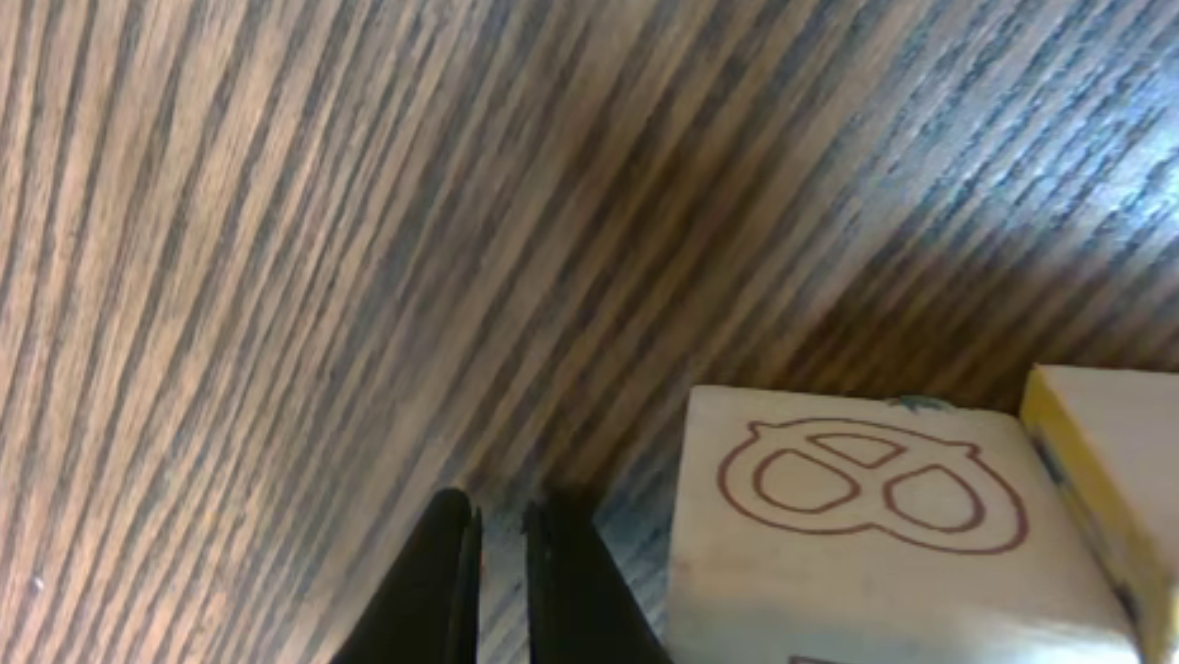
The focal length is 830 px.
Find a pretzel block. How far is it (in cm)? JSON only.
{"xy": [886, 571], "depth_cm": 5.9}
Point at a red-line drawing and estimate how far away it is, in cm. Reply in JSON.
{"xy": [876, 457], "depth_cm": 7.0}
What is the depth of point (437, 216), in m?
0.087
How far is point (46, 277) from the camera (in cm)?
10.7
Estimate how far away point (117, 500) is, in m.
0.120
